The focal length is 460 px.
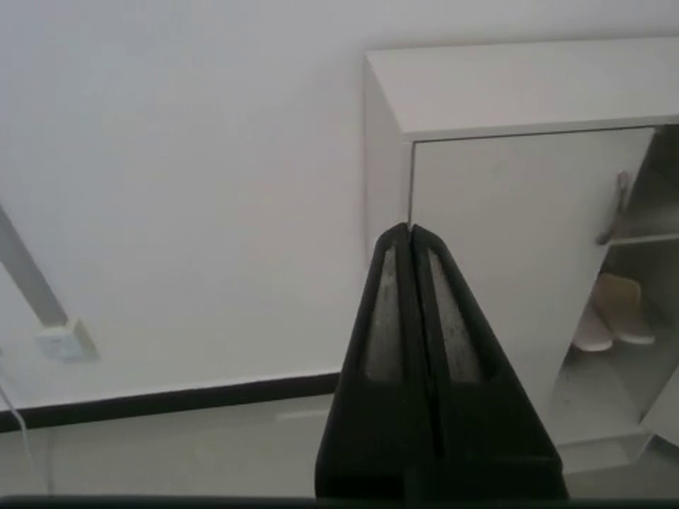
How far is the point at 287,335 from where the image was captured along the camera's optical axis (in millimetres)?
952

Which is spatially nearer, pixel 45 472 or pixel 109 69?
pixel 109 69

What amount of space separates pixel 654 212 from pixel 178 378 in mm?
936

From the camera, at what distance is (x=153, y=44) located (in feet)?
1.98

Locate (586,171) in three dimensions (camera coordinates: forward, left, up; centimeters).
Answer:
(46.5, -26.0, 8.7)

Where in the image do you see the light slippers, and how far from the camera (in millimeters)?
(616,314), 748 millimeters

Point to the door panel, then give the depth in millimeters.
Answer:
[515,242], 511 millimeters

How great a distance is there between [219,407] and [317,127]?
69.0cm

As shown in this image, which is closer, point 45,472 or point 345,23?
point 345,23

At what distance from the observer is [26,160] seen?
68.0 cm

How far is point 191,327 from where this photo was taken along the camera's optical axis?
910mm

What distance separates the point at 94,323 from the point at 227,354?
0.25 metres

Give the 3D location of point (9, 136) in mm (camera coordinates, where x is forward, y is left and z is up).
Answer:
(658, 449, 161)

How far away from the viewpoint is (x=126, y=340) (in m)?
0.91

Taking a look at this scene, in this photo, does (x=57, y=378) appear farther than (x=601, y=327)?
Yes

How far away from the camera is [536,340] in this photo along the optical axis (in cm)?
61.9

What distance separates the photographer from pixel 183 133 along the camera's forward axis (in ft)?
2.21

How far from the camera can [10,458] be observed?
0.99m

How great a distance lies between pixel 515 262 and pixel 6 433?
3.645 feet

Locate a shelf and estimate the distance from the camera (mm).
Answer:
[669, 219], 636 mm

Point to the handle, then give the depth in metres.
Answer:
(620, 209), 0.484 metres

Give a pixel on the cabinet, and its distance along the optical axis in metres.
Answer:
(529,85), 0.498 metres
